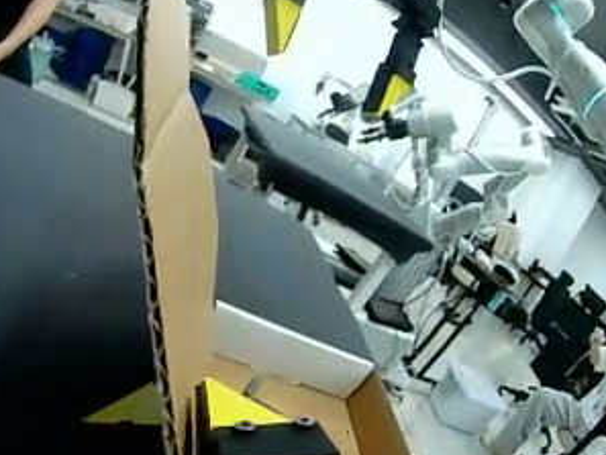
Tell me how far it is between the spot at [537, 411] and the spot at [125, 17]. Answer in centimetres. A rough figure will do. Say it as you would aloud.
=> four hundred eighty-six centimetres
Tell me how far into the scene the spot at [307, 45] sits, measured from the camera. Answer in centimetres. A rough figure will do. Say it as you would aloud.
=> four hundred fifty-five centimetres
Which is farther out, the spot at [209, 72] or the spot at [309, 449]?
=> the spot at [209, 72]
